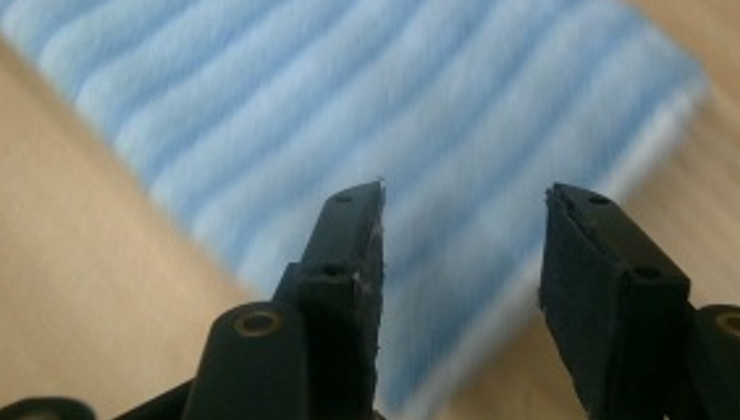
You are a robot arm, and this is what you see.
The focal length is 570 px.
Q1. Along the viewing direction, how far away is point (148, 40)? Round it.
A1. 0.20 m.

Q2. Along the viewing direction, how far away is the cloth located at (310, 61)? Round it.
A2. 0.19 m.

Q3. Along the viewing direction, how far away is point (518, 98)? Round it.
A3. 0.18 m.

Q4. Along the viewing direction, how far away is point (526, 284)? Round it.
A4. 0.16 m.

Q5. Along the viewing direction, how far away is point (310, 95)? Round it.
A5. 0.19 m.

